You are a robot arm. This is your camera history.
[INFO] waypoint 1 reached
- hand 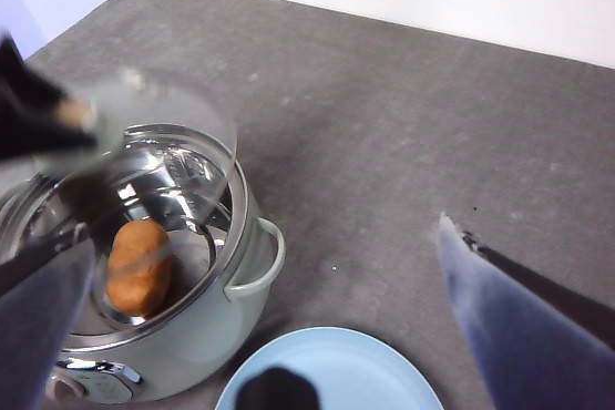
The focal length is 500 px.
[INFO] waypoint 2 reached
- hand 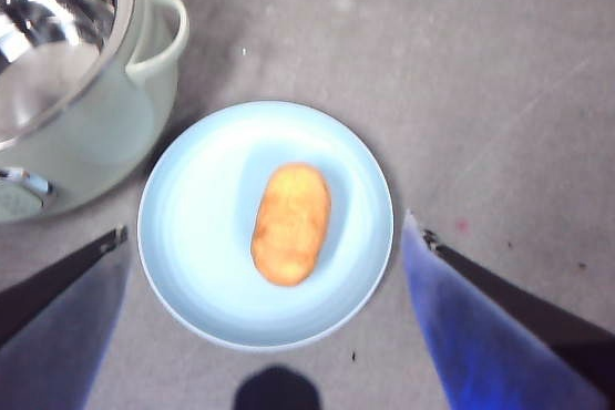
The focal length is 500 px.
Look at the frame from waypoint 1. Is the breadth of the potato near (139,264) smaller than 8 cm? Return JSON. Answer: {"estimate": true}
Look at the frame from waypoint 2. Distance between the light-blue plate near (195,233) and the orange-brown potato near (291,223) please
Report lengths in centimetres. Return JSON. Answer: {"estimate_cm": 9.5}
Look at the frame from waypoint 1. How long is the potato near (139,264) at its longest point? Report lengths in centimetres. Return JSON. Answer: {"estimate_cm": 8.9}
